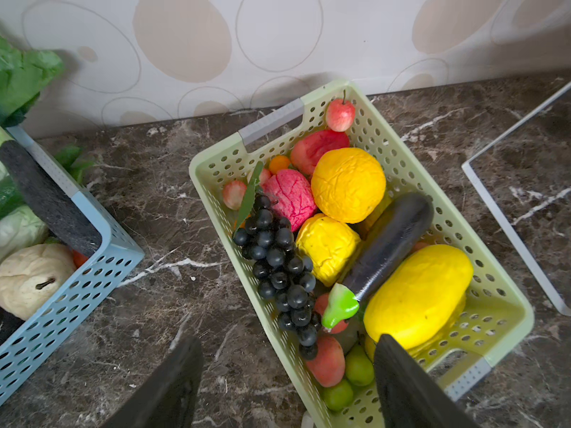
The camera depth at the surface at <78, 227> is 23.6 cm.
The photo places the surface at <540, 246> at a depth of 30.8 cm.
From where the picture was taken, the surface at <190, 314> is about 28.7 cm away.
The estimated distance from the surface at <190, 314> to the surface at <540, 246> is 45.2 cm.
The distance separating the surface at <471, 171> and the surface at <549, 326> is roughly 19.6 cm.
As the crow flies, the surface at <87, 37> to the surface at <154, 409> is 35.2 cm.
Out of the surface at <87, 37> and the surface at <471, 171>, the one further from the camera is the surface at <471, 171>.
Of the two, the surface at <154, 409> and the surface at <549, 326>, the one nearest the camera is the surface at <154, 409>.
